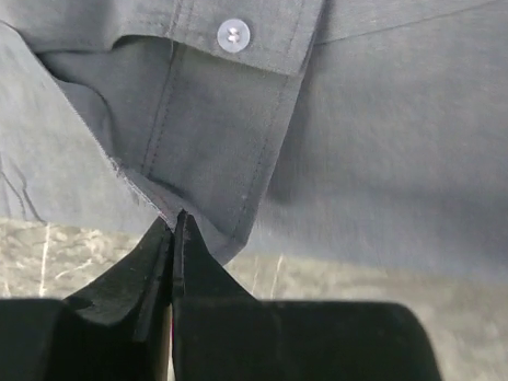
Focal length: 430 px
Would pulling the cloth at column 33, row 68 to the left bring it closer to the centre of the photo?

No

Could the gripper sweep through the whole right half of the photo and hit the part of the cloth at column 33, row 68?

No

